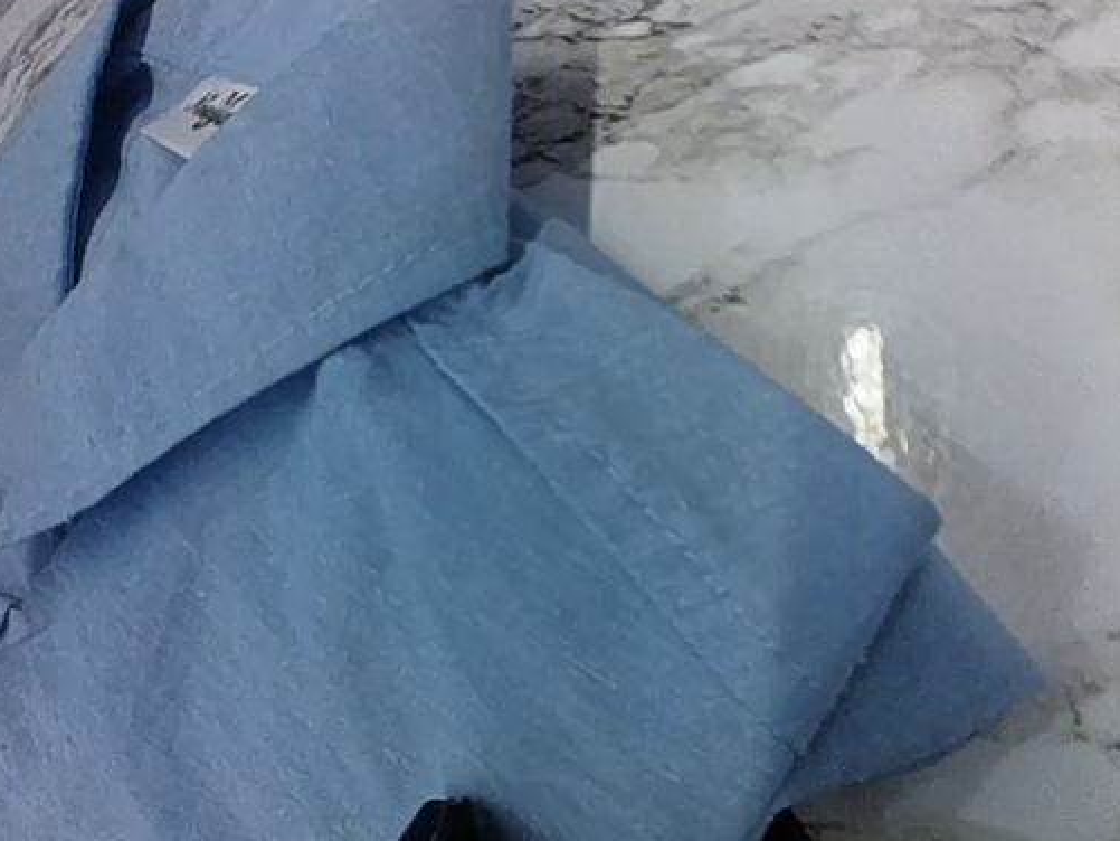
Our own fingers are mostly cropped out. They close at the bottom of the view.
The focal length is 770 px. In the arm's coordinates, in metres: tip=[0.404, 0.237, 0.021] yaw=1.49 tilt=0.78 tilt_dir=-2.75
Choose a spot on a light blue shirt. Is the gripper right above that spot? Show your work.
Light blue shirt: pixel (338, 504)
Where the gripper would land: (584, 831)
Offset right in the image ~ -0.036 m
Offset up in the image ~ 0.046 m
Image right, in the arm's axes = (cos(yaw), sin(yaw)) = (cos(1.49), sin(1.49)) = (0.081, 0.997)
Image up, in the arm's axes = (-sin(yaw), cos(yaw)) = (-0.997, 0.081)
Move = offset right * image right + offset up * image up = -0.036 * (0.081, 0.997) + 0.046 * (-0.997, 0.081) = (-0.049, -0.032) m
New position = tip + move = (0.404, 0.237) + (-0.049, -0.032) = (0.355, 0.205) m
Length of the move = sqrt((-0.049)**2 + (-0.032)**2) = 0.059 m
Lined up (within 0.02 m)? 0.059 >= 0.02, so no
